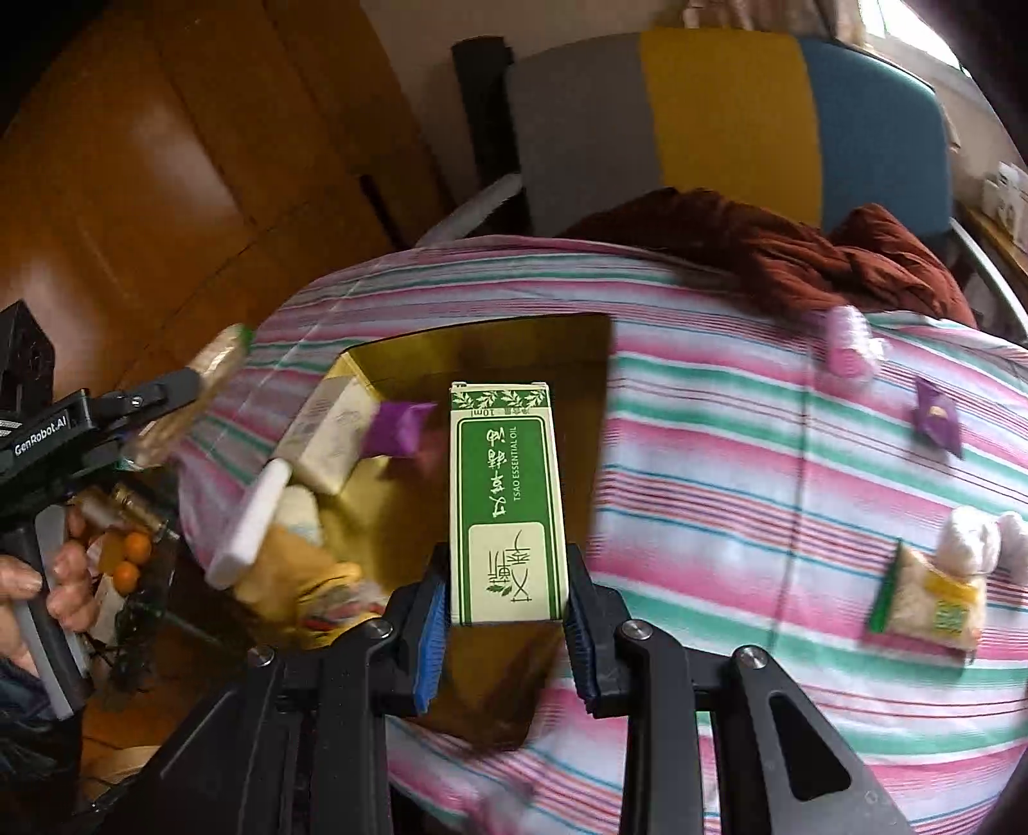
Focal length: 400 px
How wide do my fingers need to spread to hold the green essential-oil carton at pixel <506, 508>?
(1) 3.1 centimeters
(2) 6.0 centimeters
(1) 3.1 centimeters
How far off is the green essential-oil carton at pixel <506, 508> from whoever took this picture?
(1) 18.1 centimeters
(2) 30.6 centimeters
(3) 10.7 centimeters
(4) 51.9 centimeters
(3) 10.7 centimeters
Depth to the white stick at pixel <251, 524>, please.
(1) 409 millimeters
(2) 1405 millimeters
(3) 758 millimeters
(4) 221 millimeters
(4) 221 millimeters
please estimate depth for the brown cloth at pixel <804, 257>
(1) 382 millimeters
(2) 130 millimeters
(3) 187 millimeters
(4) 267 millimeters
(4) 267 millimeters
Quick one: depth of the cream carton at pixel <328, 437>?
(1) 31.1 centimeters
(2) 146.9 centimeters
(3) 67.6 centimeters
(1) 31.1 centimeters
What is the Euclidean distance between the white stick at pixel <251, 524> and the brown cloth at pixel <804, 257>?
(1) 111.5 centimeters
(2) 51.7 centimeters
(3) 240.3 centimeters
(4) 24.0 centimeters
(2) 51.7 centimeters
